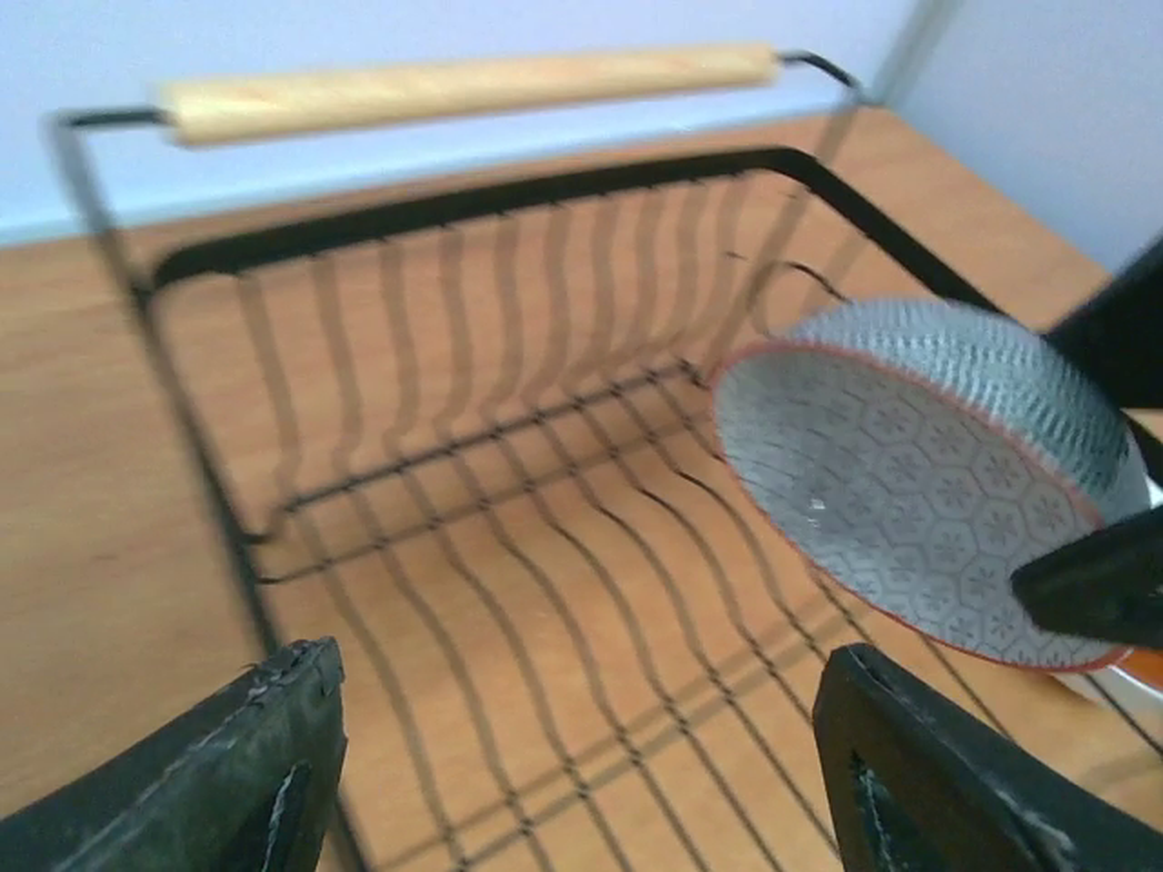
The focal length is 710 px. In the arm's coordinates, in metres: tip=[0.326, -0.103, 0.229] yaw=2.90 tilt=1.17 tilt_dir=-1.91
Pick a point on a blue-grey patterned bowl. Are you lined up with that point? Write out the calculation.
Blue-grey patterned bowl: pixel (922, 445)
Spot straight below the gripper: below the image
Gap right in the image ≈ 0.086 m
Gap up in the image ≈ 0.071 m
Image right, in the arm's axes = (cos(yaw), sin(yaw)) = (cos(2.90), sin(2.90)) = (-0.971, 0.239)
Image up, in the arm's axes = (-sin(yaw), cos(yaw)) = (-0.239, -0.971)
Move = gap right × image right + gap up × image up = 0.086 × (-0.971, 0.239) + 0.071 × (-0.239, -0.971) = (-0.100, -0.048) m
Goal = tip + move = (0.326, -0.103) + (-0.100, -0.048) = (0.226, -0.151) m
Length of the move = √((-0.100)² + (-0.048)²) = 0.111 m
Lined up (within 0.02 m)? 0.111 ≥ 0.02, so no
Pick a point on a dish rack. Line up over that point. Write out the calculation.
Dish rack: pixel (438, 395)
Spot straight below the gripper: below the image
Gap right in the image ≈ -0.037 m
Gap up in the image ≈ 0.244 m
Image right, in the arm's axes = (cos(yaw), sin(yaw)) = (cos(2.90), sin(2.90)) = (-0.971, 0.239)
Image up, in the arm's axes = (-sin(yaw), cos(yaw)) = (-0.239, -0.971)
Move = gap right × image right + gap up × image up = -0.037 × (-0.971, 0.239) + 0.244 × (-0.239, -0.971) = (-0.022, -0.246) m
Goal = tip + move = (0.326, -0.103) + (-0.022, -0.246) = (0.304, -0.349) m
Length of the move = √((-0.022)² + (-0.246)²) = 0.247 m
Already lined up (within 0.02 m)? 0.247 ≥ 0.02, so no
